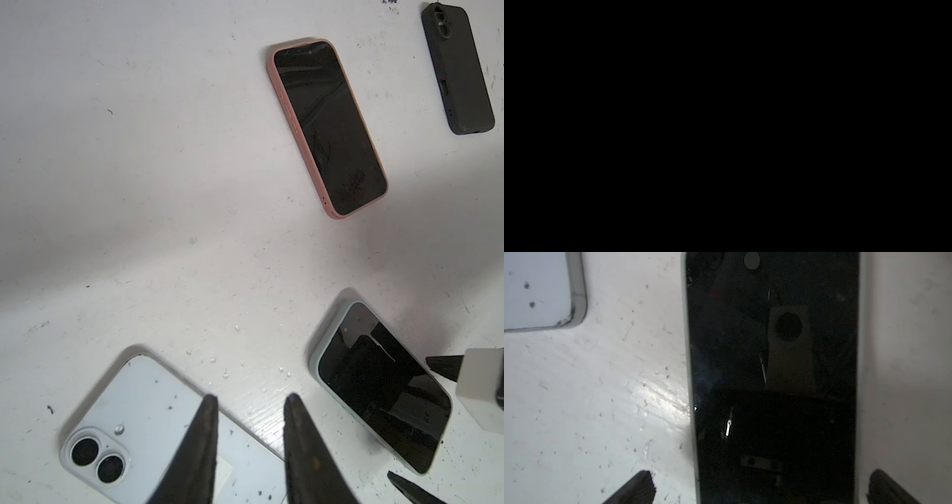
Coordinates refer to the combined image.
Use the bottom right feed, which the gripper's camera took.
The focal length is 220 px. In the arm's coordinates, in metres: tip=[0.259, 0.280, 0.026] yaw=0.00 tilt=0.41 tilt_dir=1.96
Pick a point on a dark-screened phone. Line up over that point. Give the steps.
Dark-screened phone: pixel (772, 366)
Where the gripper would land: (761, 471)
Gap right in the picture ≈ 0.006 m
Gap up in the picture ≈ 0.046 m
Picture right, in the arm's axes = (cos(yaw), sin(yaw)) = (cos(0.00), sin(0.00)) = (1.000, 0.000)
Picture up, in the arm's axes = (-sin(yaw), cos(yaw)) = (0.000, 1.000)
Move = gap right * picture right + gap up * picture up = 0.006 * (1.000, 0.000) + 0.046 * (0.000, 1.000) = (0.006, 0.046) m
Target = tip + move = (0.259, 0.280) + (0.006, 0.046) = (0.265, 0.326) m
Length of the move = sqrt(0.006^2 + 0.046^2) = 0.046 m
Lined up before the move (within 0.02 m)? 0.046 >= 0.02, so no
